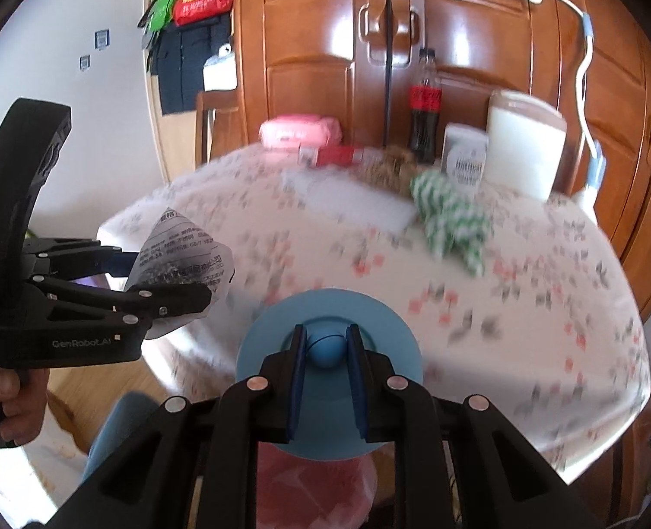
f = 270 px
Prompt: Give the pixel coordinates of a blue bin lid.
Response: (329, 318)

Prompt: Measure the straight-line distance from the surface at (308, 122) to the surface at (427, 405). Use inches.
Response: Roughly 22 inches in a straight line.

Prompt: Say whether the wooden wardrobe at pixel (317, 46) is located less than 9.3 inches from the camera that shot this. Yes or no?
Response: No

